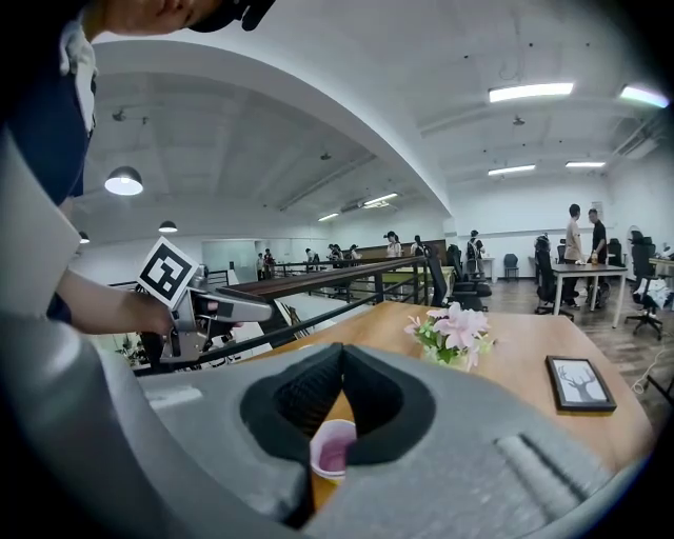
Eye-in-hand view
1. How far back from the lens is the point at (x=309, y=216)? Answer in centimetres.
Depth: 605.0 cm.
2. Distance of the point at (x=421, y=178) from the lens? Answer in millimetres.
It's 2096 mm away.
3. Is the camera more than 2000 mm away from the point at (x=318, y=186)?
yep
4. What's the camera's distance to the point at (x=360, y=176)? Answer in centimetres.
About 421.5 cm from the camera.
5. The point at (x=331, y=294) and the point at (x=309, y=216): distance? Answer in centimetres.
The distance is about 368.3 cm.
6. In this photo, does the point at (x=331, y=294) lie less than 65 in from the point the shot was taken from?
nope
